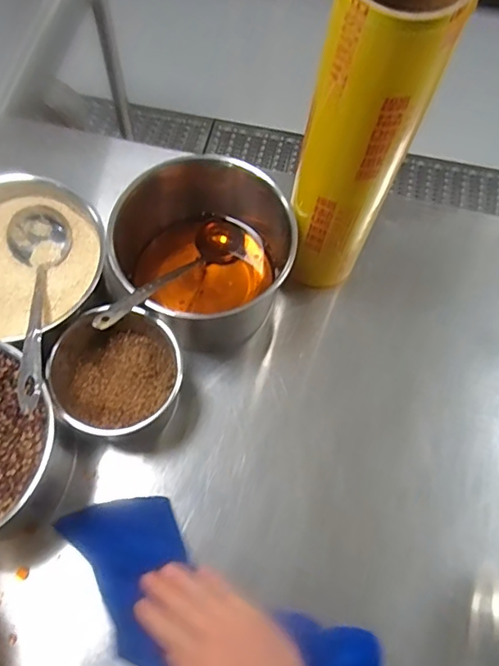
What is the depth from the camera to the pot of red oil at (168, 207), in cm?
60.6
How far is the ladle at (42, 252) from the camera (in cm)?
55.3
